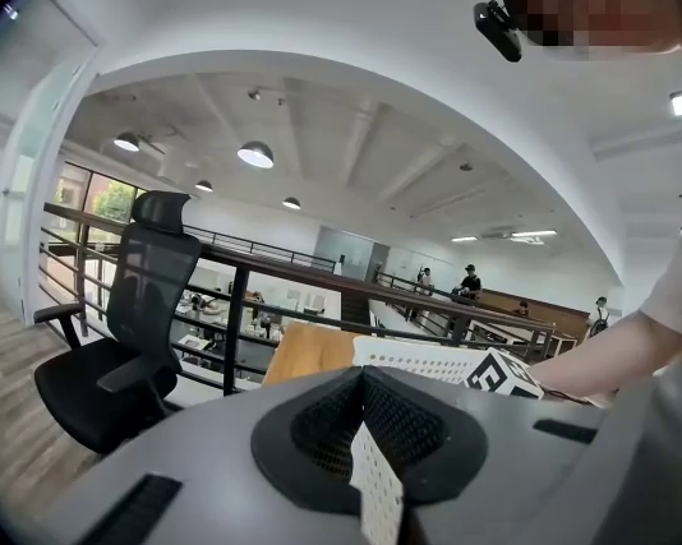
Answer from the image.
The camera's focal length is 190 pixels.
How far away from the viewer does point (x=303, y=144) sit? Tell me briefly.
Depth: 4.29 m.
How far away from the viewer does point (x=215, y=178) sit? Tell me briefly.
Depth: 5.53 m.
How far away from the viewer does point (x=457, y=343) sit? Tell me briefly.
Depth: 1.04 m.
